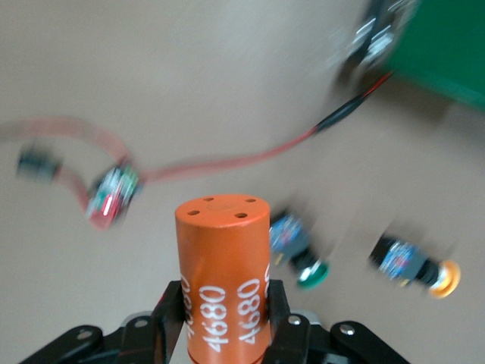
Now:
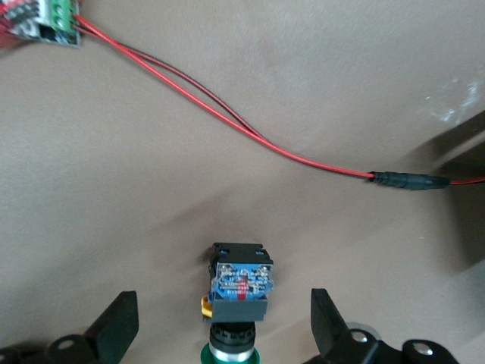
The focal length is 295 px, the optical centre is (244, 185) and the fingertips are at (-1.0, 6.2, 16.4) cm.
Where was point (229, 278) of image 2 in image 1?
[276, 234]
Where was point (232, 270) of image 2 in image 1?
[275, 229]
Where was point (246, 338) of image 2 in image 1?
[309, 257]
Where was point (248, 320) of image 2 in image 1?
[301, 248]
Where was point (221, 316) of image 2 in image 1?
[290, 255]
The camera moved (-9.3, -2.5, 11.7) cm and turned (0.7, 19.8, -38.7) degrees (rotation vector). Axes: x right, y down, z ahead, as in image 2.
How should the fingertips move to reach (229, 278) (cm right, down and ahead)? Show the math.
Same point in image 1: (276, 234)
Lens distortion: small
With the camera's turn undone = (276, 234) rotated by (-0.7, -19.8, 38.7) degrees = (139, 215)
Shift in x = 139 - 229 = -90 px
Pixels from centre = 139 - 244 = -105 px
Depth = (focal length * move right - pixels from centre * move ahead) / shift = (295 * (-9.3) - (-105) * 11.7) / (-90) = (-2743.5 - (-1228.5)) / (-90) = -1515 / (-90) = 16.8 cm
Right of the camera = (x - centre x) * depth / focal length = (229 - 244) * 16.8 / 295 = -0.9 cm
Down from the camera = (y - centre y) * depth / focal length = (278 - 185) * 16.8 / 295 = 5.3 cm
From the fingertips = (right, down, depth) - fingertips = (-0.9, 5.3, 16.8) - (-1.0, 6.2, 16.4) = (0.1, -0.9, 0.4) cm
Is that point where the fingertips would close? yes
